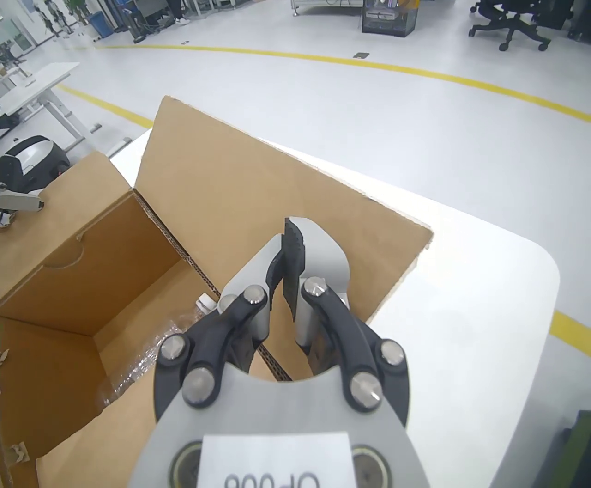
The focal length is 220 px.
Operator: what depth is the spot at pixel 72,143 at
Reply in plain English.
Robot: The scene depth at the spot at pixel 72,143 is 2.08 m.
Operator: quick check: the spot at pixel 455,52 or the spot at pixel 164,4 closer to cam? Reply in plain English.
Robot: Depth-wise, of the spot at pixel 455,52 and the spot at pixel 164,4, the nearer is the spot at pixel 455,52.
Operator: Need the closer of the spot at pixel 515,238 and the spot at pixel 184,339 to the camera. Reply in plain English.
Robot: Of the two, the spot at pixel 515,238 and the spot at pixel 184,339, the one nearest the camera is the spot at pixel 184,339.
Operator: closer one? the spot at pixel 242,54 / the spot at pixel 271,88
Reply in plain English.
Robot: Out of the spot at pixel 242,54 and the spot at pixel 271,88, closest to the camera is the spot at pixel 271,88.
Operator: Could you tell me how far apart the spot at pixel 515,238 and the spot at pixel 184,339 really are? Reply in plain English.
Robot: The distance separating the spot at pixel 515,238 and the spot at pixel 184,339 is roughly 0.44 m.
